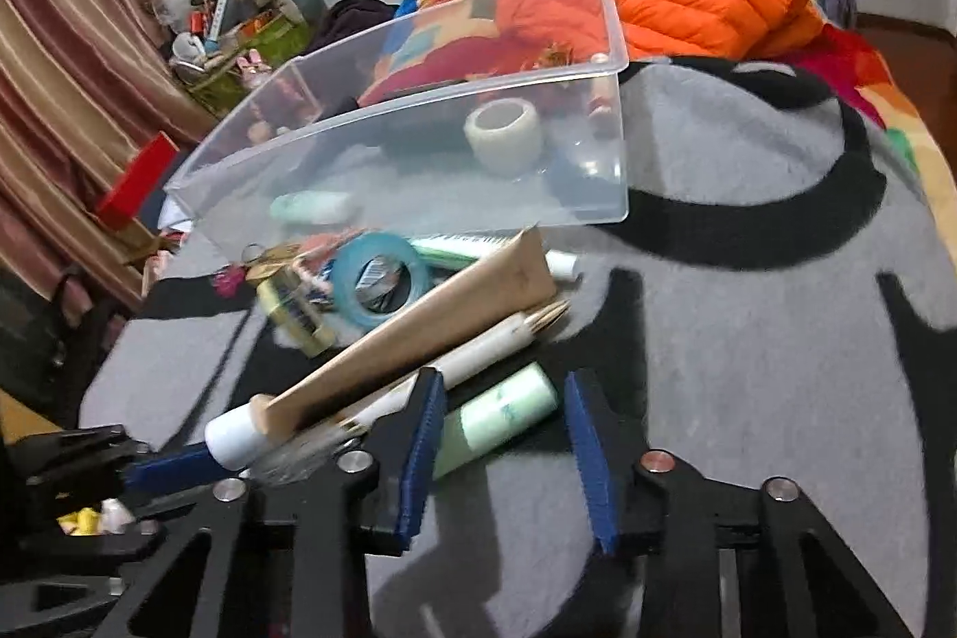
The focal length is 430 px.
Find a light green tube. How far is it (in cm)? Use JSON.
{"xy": [503, 416], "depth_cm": 12.2}
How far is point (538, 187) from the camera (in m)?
0.165
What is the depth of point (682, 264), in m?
0.151
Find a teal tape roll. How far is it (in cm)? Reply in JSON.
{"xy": [379, 281], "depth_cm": 17.7}
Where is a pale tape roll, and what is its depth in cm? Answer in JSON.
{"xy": [504, 137], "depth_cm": 14.7}
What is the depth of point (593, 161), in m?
0.151
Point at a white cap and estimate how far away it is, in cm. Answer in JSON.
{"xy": [236, 437], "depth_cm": 12.5}
